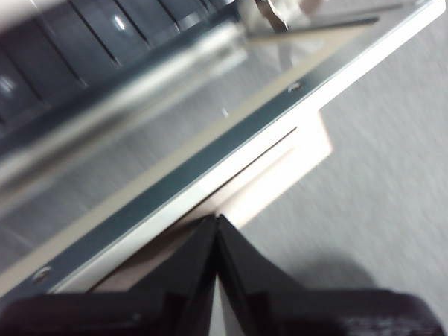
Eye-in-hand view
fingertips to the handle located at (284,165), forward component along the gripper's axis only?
about 42 mm
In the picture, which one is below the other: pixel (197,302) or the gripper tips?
pixel (197,302)
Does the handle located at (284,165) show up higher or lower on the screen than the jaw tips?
higher
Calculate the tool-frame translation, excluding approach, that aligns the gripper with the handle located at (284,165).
right: 31 mm; up: 12 mm
